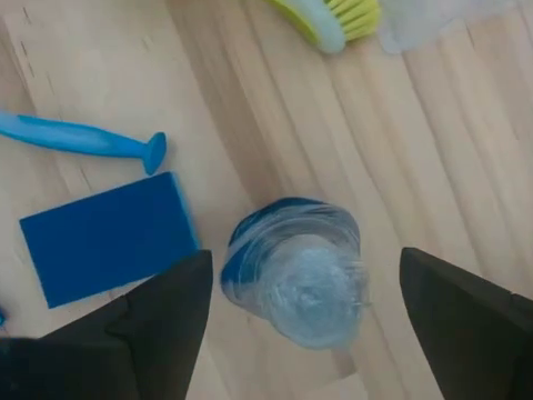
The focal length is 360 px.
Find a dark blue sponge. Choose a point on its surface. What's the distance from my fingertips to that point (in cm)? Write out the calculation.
Where the fingertips would meet: pixel (309, 263), depth ~ 10.9 cm
Dark blue sponge: pixel (106, 240), depth ~ 23.8 cm
Forward = object depth - fingertip depth = 23.8 - 10.9 = 12.9 cm
Right of the fingertips ~ -12.2 cm
Down from the fingertips ~ 0.7 cm
Straight-line distance = sqrt(forward**2 + right**2 + down**2) = sqrt(12.9**2 + (-12.2)**2 + 0.7**2) = 17.8 cm
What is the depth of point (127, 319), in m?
0.06
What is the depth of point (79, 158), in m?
0.25
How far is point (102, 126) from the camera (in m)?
0.25
